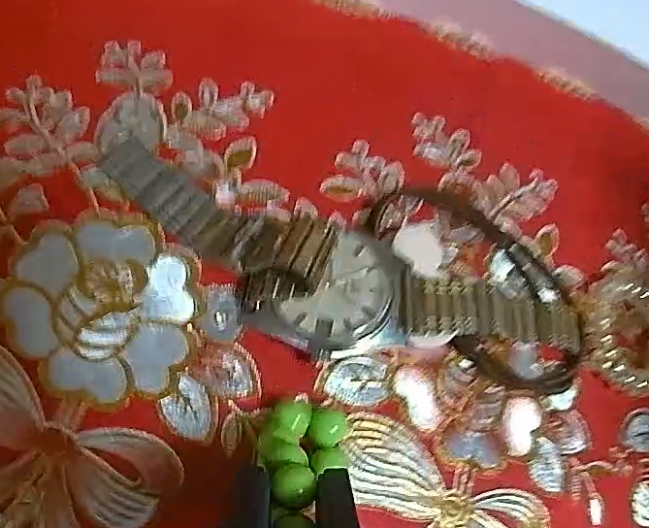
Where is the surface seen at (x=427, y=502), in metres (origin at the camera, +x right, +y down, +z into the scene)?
(0.027, 0.061, 0.145)

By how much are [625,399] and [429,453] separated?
0.077 metres

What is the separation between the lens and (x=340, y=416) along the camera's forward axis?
5.25 inches

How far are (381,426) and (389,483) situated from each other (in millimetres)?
15

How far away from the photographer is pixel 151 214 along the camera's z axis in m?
0.156

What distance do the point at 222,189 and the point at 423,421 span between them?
0.276 ft

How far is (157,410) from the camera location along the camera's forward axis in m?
0.136

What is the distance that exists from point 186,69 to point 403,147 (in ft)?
0.240

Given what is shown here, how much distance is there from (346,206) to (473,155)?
5.4 cm

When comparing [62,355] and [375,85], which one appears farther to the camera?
[375,85]

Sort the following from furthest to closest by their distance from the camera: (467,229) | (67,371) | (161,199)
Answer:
(467,229) > (161,199) > (67,371)

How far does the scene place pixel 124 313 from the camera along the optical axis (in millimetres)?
143

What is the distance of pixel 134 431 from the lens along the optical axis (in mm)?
132

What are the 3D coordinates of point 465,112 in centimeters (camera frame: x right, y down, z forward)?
(5.0, -5.5, 20.6)

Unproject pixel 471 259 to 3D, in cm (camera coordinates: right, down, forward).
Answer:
(4.5, -0.2, 17.9)

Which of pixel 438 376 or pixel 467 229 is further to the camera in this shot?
pixel 467 229

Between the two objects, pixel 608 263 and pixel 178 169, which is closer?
pixel 178 169

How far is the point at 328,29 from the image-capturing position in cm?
20.5

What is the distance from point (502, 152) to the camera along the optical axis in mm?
203

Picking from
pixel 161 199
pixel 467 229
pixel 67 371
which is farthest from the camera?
pixel 467 229

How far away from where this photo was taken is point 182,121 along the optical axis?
0.172 m

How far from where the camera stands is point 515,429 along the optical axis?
0.528 feet

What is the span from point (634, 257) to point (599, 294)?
2.9 centimetres
